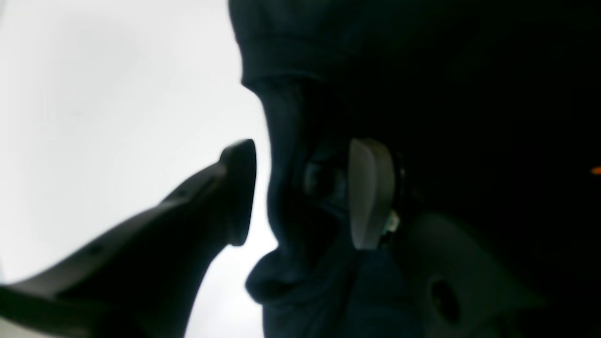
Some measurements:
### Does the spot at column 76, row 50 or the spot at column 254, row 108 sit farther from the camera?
the spot at column 76, row 50

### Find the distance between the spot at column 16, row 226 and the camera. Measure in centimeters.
29.9 cm

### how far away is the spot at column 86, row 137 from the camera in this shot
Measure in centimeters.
26.2 cm

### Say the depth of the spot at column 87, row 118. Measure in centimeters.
25.8 cm

